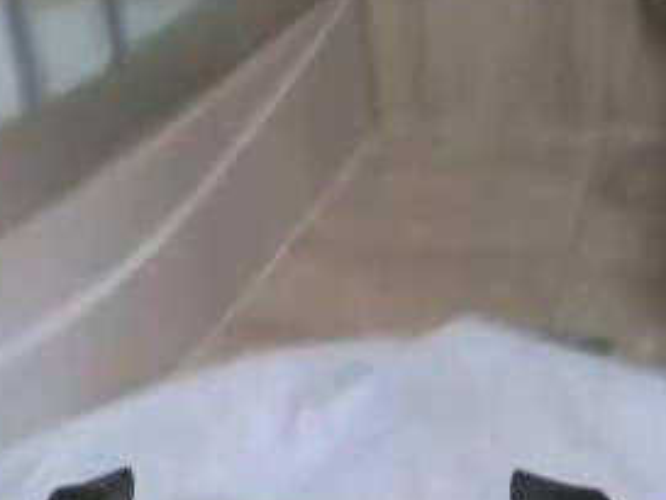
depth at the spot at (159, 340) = 65.3 centimeters
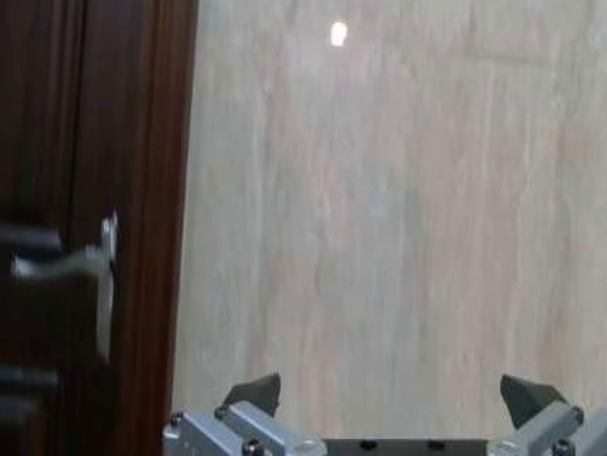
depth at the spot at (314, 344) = 51.2 centimeters
